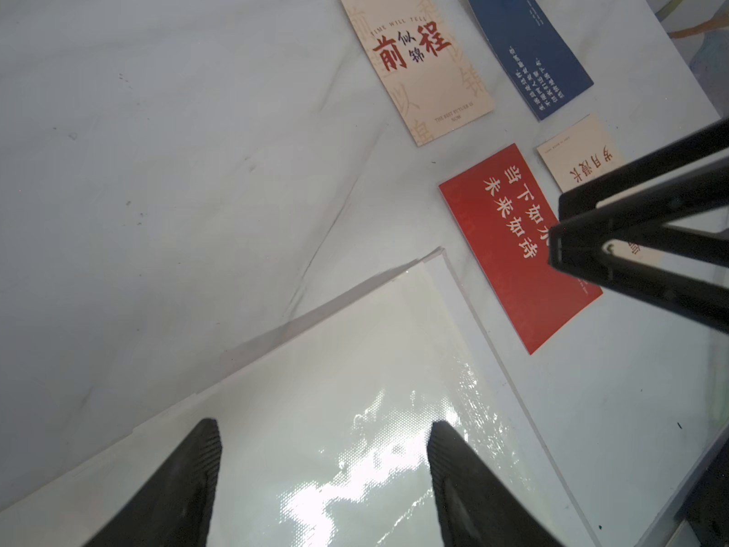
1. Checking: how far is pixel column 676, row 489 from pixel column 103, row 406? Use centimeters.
Approx. 41.8 centimeters.
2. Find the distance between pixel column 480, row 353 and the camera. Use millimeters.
Approx. 237 millimeters.
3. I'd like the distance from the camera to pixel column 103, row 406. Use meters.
Approx. 0.154 meters.
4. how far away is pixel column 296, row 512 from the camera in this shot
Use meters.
Approx. 0.172 meters.
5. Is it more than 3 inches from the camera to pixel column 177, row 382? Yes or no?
Yes.
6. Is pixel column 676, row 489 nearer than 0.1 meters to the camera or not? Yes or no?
No.
